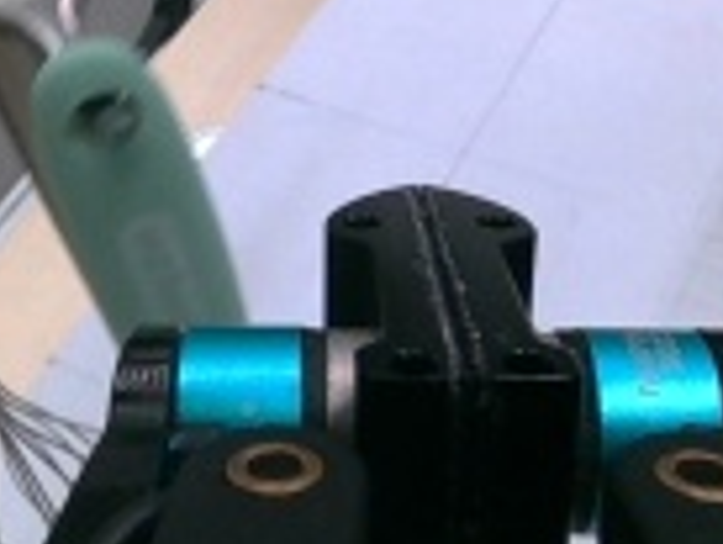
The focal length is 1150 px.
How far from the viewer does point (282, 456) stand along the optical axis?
0.08 meters

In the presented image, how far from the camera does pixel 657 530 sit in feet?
0.23

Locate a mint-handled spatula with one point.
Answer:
[129, 198]

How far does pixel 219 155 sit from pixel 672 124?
0.24 m

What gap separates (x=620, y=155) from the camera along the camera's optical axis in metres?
0.60

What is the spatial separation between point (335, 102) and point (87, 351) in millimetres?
196

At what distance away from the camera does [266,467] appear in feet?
0.25

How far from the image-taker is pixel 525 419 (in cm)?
8.7

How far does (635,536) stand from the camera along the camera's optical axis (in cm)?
7.3

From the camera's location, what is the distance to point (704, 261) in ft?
1.83

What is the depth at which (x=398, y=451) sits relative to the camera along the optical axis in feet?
0.29

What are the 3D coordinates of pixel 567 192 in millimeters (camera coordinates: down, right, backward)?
(-41, 104, -589)

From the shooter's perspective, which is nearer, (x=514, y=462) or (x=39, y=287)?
(x=514, y=462)

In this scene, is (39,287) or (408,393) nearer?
(408,393)

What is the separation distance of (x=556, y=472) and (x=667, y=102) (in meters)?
0.56

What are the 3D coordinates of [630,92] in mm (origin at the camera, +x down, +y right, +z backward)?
(-97, 144, -622)

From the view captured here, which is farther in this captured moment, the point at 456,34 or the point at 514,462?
the point at 456,34

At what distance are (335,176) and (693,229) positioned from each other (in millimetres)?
184
